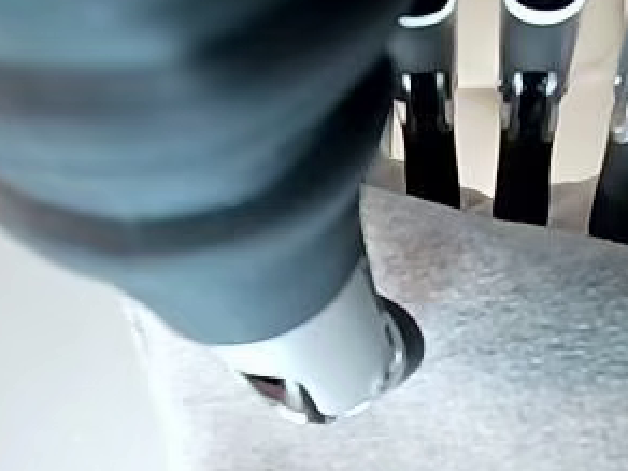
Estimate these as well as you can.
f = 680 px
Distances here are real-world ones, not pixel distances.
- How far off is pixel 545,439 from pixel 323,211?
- 6.9 centimetres
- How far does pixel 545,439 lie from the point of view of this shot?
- 11.4 centimetres
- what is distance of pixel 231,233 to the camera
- 7.0 centimetres
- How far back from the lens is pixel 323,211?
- 7.3 centimetres
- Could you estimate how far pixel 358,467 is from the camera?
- 11.9 centimetres
